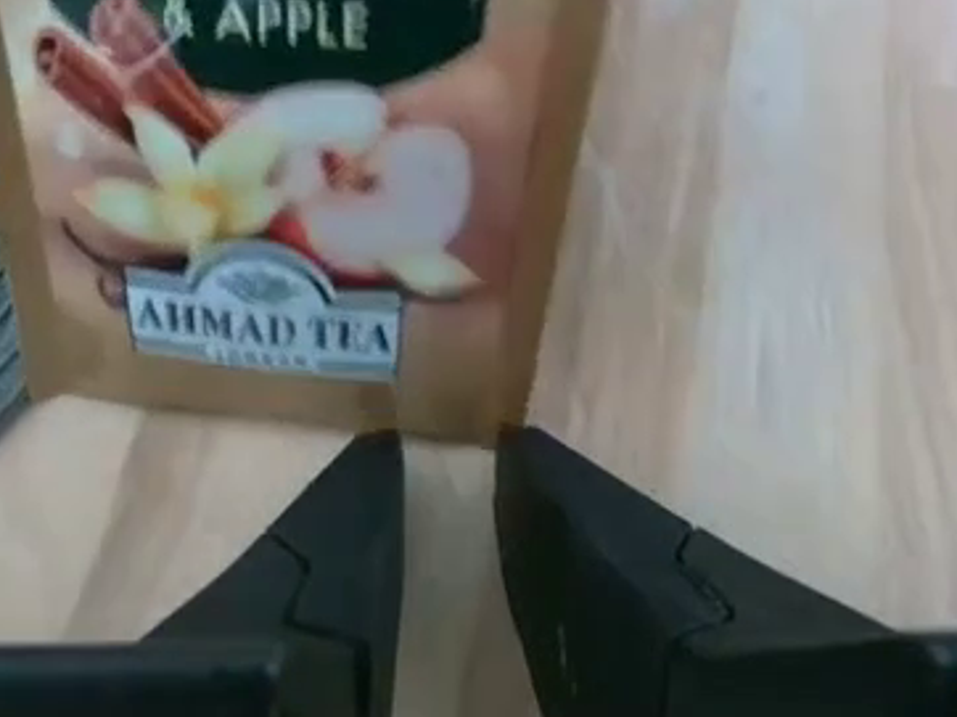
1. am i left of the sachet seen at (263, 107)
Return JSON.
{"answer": false}
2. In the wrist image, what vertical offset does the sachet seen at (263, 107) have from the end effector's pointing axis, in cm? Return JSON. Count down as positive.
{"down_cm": -4.5}
